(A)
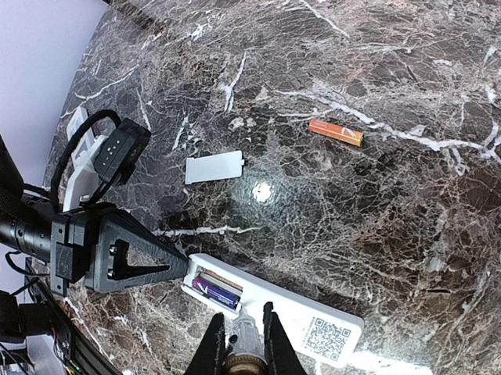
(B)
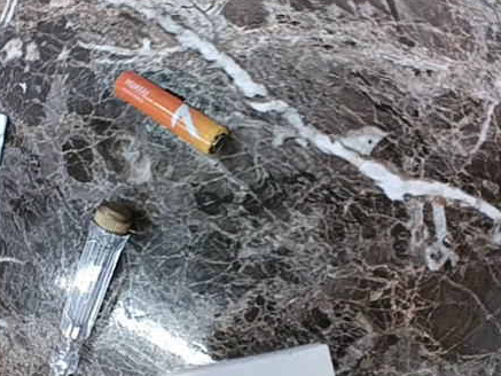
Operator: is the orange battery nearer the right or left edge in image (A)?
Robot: right
